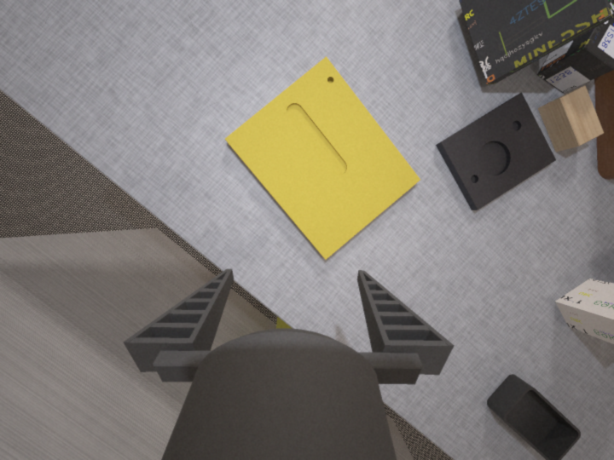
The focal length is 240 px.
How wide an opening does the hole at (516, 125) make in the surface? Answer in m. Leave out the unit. 0.013
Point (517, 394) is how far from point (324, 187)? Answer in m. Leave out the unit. 0.361
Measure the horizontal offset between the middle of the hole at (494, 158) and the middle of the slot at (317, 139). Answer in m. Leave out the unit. 0.226
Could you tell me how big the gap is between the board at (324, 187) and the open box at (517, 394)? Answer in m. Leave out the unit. 0.290
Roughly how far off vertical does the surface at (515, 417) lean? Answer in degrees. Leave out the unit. 90
